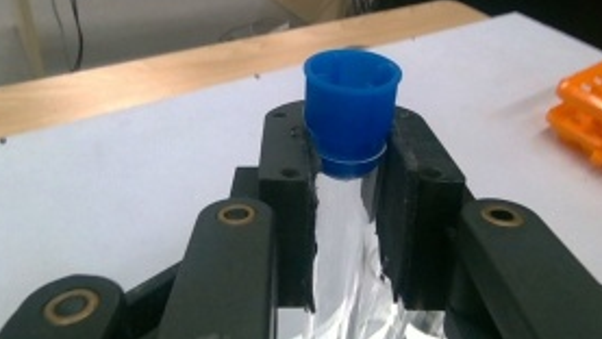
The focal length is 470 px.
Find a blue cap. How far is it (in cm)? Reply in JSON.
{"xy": [340, 137], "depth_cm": 9.5}
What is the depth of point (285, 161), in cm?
8.5
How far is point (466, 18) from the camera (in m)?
0.632
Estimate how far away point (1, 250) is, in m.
0.244
